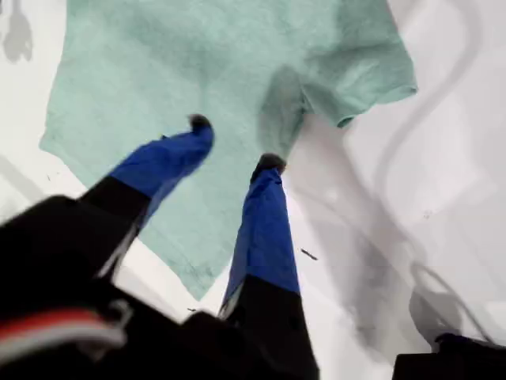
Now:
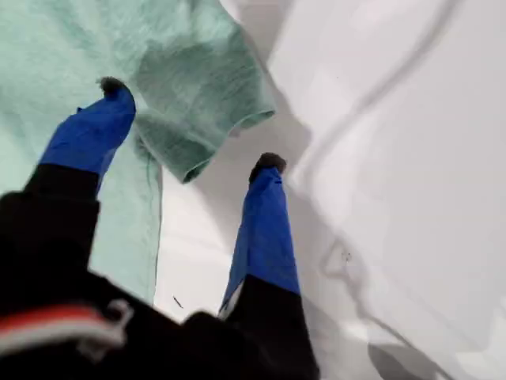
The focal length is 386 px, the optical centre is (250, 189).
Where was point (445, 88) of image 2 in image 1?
out of view
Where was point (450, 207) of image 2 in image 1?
out of view
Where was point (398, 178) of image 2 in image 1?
out of view
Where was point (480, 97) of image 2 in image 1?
out of view
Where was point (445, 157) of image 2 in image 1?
out of view
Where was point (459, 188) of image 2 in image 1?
out of view
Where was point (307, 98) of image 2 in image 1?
[471, 91]
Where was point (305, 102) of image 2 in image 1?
[469, 93]
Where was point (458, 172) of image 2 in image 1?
out of view
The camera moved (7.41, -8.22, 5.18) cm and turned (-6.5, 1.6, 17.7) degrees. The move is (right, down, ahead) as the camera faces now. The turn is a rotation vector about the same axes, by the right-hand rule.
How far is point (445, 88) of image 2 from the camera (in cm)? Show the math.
Match in image 1: out of view, so can't triangulate
Depth by eye ≈ 16.3 cm
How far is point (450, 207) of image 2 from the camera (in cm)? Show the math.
Match in image 1: out of view, so can't triangulate
Depth by eye ≈ 18.5 cm
